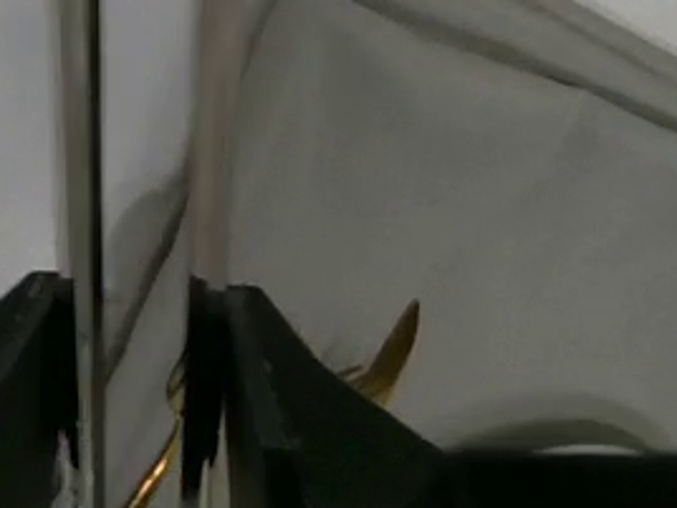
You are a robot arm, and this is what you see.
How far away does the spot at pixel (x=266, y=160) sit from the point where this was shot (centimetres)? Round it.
32 centimetres.

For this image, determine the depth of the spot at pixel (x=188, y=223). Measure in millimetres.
316 millimetres.

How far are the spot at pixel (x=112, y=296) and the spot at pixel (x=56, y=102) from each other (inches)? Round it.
3 inches.

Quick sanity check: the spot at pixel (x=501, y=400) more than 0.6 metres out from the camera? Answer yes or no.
No.

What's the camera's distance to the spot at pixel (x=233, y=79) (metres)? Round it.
0.30 metres.

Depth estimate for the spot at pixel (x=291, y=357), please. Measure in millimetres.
109 millimetres.

